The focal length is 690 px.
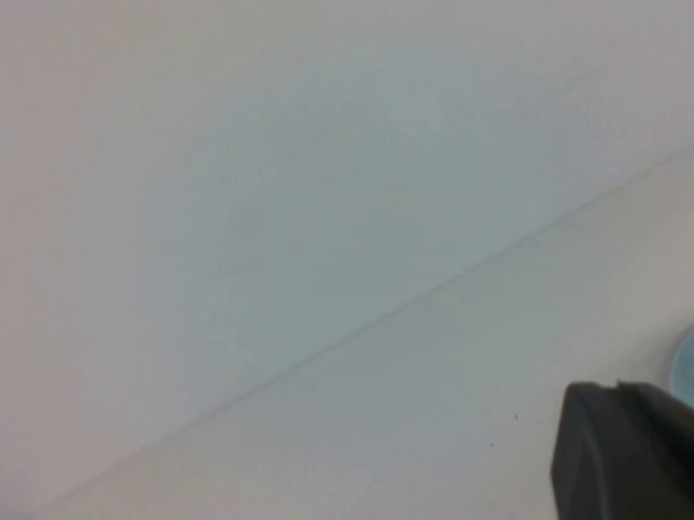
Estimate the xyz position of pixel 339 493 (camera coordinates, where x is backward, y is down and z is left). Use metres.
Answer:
(-0.508, 0.171, 0.006)

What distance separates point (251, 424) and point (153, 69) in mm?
315

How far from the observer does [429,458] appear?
1.641ft

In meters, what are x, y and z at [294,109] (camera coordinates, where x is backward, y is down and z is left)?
(-0.508, -0.110, 0.038)

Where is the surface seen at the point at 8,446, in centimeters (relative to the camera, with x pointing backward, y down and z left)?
(-56.5, 15.1, 27.3)

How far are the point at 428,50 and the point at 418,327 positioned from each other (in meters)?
0.245

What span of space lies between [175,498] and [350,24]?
0.401 m

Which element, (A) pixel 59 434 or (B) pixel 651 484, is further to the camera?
(A) pixel 59 434

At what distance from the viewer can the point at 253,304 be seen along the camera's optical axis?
0.580 m

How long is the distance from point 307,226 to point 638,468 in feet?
1.584

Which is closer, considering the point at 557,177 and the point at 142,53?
the point at 142,53

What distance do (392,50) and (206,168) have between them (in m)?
0.162

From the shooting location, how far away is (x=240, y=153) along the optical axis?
0.510 meters

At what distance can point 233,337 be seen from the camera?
589 millimetres

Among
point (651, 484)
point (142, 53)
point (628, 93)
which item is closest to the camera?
point (651, 484)

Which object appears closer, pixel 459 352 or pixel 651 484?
pixel 651 484

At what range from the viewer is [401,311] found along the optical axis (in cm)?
65.7

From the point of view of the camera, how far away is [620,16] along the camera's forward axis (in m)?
0.569

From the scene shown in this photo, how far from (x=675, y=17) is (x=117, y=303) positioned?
51.7 centimetres

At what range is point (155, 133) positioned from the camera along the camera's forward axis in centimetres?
48.2

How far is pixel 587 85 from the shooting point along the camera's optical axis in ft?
1.938

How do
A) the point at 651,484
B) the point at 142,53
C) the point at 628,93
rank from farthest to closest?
the point at 628,93 > the point at 142,53 > the point at 651,484

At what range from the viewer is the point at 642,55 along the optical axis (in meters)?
0.596
